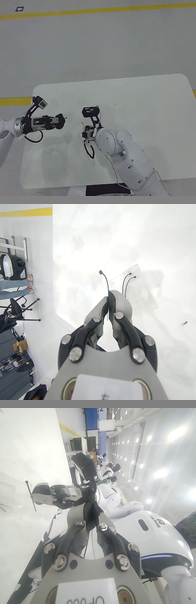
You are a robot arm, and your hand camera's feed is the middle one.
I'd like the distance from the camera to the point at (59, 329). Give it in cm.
209cm.
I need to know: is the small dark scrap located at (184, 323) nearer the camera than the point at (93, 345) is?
No.
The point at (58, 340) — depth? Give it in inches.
88in.
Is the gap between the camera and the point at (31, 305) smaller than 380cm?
Yes.
